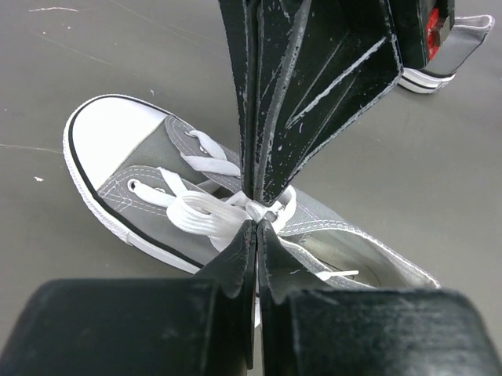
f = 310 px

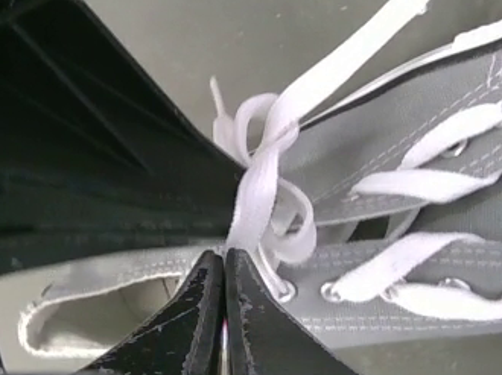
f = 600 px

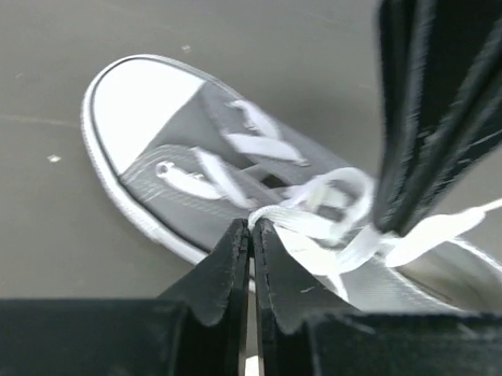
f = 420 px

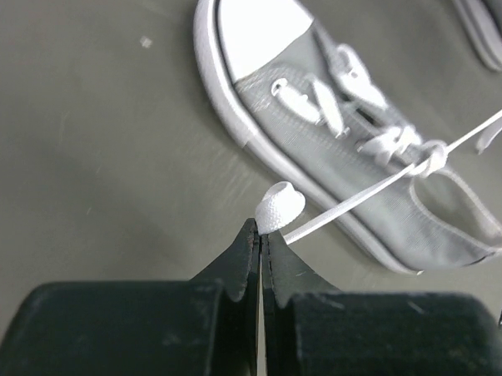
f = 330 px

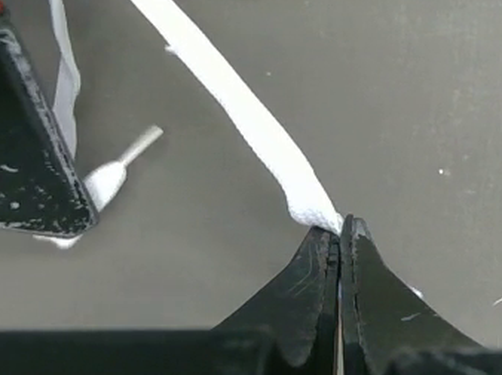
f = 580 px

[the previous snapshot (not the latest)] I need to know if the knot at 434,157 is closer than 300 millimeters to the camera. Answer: yes
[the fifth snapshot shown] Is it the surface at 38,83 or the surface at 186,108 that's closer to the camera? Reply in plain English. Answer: That would be the surface at 38,83.
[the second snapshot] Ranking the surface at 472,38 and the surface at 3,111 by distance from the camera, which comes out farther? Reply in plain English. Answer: That would be the surface at 472,38.
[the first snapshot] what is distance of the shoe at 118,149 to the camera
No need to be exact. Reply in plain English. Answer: That's 195 millimeters.
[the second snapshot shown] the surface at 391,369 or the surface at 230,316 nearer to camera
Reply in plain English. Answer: The surface at 230,316 is closest.
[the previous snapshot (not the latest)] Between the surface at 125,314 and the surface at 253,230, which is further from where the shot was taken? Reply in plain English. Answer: The surface at 253,230 is the more distant one.
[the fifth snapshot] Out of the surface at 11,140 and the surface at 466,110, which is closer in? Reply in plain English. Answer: The closer one is the surface at 11,140.
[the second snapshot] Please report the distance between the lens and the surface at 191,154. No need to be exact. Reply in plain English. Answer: 158 millimeters.
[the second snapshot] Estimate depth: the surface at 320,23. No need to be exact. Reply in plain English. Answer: About 227 millimeters.
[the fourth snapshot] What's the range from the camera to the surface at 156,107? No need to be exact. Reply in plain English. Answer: 199 millimeters or so.
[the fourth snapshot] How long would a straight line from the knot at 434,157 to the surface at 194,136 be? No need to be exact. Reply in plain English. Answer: About 144 millimeters.
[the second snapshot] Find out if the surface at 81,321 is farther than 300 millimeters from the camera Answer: no
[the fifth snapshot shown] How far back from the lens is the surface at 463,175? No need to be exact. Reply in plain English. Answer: I'd say 201 millimeters.
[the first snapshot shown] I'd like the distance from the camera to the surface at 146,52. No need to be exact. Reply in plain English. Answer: It's 287 millimeters away.
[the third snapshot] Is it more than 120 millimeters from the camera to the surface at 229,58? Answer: yes
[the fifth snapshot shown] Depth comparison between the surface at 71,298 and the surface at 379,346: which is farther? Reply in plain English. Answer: Probably the surface at 71,298.
